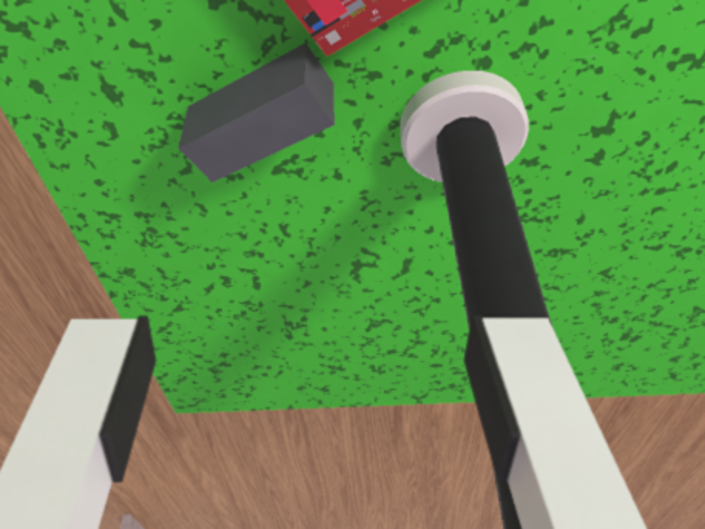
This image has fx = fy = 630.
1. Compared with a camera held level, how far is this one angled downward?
39°
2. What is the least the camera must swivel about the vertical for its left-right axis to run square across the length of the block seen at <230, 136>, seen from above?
63°
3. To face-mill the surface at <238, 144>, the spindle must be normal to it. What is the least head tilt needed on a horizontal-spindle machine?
90°
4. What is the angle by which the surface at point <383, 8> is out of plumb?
90°
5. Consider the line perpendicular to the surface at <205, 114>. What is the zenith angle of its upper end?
90°
